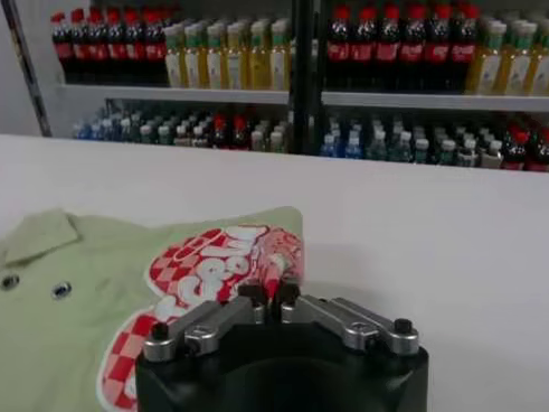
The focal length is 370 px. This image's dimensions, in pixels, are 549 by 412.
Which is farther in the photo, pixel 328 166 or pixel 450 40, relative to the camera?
pixel 450 40

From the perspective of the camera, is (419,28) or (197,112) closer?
(419,28)

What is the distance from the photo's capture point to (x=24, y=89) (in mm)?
2103

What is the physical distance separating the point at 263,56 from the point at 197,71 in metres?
0.23

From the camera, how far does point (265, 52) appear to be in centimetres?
119.8

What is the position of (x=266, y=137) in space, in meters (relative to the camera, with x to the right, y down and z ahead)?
(-0.030, -0.253, 1.374)

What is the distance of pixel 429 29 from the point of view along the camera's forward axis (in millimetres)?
1094

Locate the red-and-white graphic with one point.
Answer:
(199, 280)

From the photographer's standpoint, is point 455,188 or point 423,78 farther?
point 423,78

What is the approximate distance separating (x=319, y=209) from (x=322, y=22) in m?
0.88

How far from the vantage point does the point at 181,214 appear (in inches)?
16.20

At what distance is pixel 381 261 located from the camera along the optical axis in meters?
0.34

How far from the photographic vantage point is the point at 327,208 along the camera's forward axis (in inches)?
16.55

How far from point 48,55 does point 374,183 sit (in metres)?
2.18

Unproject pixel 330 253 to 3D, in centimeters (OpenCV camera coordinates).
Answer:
(5.3, 4.5, 35.3)

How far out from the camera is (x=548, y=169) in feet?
3.86

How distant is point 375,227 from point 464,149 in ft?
3.26

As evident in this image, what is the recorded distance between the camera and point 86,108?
1544mm
